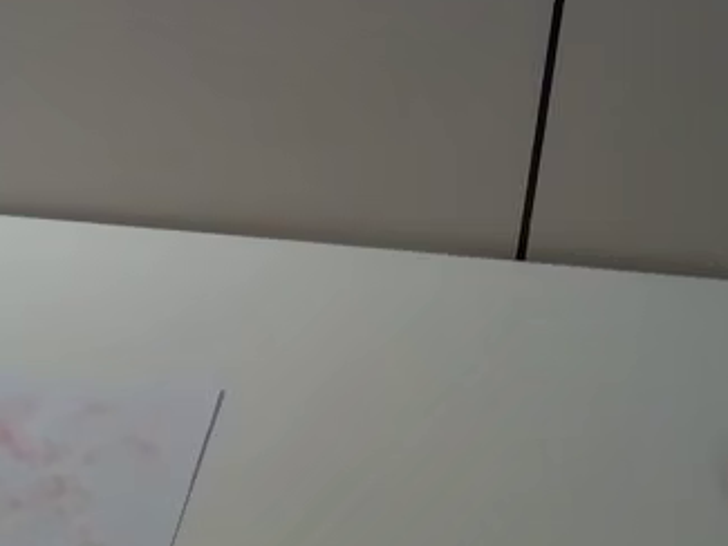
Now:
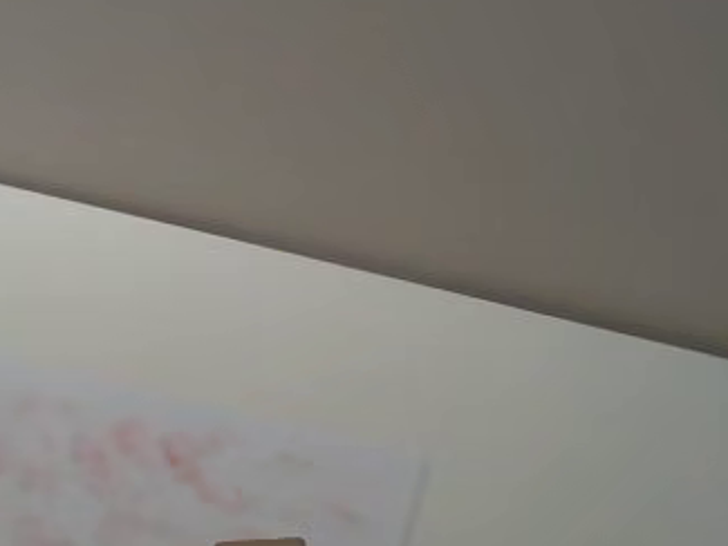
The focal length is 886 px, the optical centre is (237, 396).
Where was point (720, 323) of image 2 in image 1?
[491, 229]
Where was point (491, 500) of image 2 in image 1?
[280, 416]
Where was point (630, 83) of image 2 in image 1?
[366, 22]
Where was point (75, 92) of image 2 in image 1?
out of view
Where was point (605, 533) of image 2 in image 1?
[380, 428]
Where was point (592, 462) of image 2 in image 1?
[372, 369]
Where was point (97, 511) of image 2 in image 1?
out of view
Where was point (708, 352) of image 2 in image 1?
[487, 257]
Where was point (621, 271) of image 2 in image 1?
[397, 195]
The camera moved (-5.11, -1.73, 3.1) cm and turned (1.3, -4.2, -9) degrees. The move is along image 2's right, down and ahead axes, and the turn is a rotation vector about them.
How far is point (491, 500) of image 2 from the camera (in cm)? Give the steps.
In image 1: (280, 416)
Lens distortion: small
Without the rotation = (280, 416) rotated by (-1.3, 4.2, 9) degrees = (340, 448)
Parallax in x = 340 - 491 = -151 px
Pixels from centre = 340 - 237 = 103 px
Depth = (focal length × move right - pixels from centre × move ahead) / parallax = (886 × (-5.11) - 103 × 3.1) / (-151) = (-4527.46 - 319.3) / (-151) = -4846.76 / (-151) = 32.1 cm
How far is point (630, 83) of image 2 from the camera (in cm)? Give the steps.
In image 1: (366, 22)
Lens distortion: small
Without the rotation = (366, 22) rotated by (-1.3, 4.2, 9) degrees = (488, 70)
Parallax in x = 488 - 630 = -142 px
Pixels from centre = 488 - 237 = 251 px
Depth = (focal length × move right - pixels from centre × move ahead) / parallax = (886 × (-5.11) - 251 × 3.1) / (-142) = (-4527.46 - 778.1) / (-142) = -5305.56 / (-142) = 37.4 cm
